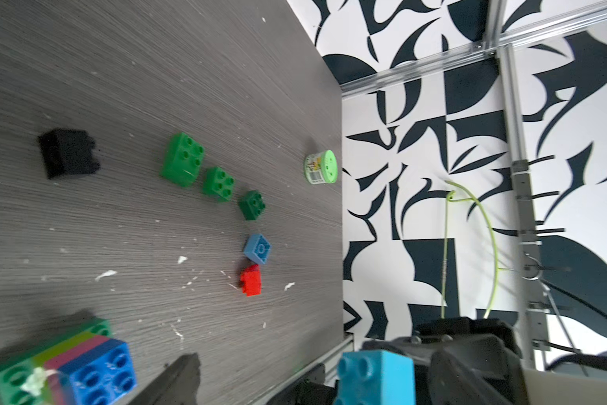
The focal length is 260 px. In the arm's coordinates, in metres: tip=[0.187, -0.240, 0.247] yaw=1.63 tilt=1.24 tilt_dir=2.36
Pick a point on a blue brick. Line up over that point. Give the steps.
Blue brick: at (374, 403)
Going straight down, the gripper lands at: (23, 326)
Offset right in the picture ≈ 0.024 m
Offset up in the picture ≈ -0.016 m
Picture right, in the arm's axes = (cos(yaw), sin(yaw)) = (cos(1.63), sin(1.63)) = (-0.059, 0.998)
Picture up, in the arm's axes = (-sin(yaw), cos(yaw)) = (-0.998, -0.059)
Move = offset right · picture right + offset up · picture up = 0.024 · (-0.059, 0.998) + (-0.016) · (-0.998, -0.059) = (0.015, 0.025) m
Goal = tip + move = (0.187, -0.240) + (0.015, 0.025) = (0.202, -0.215) m
Length of the move = √(0.015² + 0.025²) = 0.029 m
Lined up before the move (within 0.02 m)? 0.029 ≥ 0.02, so no
